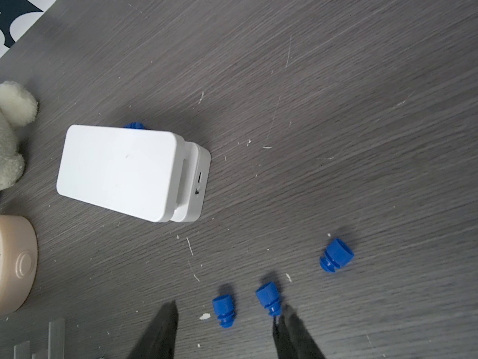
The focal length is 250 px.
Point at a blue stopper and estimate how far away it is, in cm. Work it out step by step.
Pixel: (338, 254)
Edges: (323, 269), (347, 245)
Span in pixels = √((347 - 323)² + (269 - 245)²) = 34 px
Physical span ≈ 2.3 cm
Depth = focal length · physical span / span in pixels = 250 · 2.3 / 34 = 16.9 cm
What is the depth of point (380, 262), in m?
0.170
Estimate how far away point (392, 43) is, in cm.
18.8
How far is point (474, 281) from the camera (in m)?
0.147
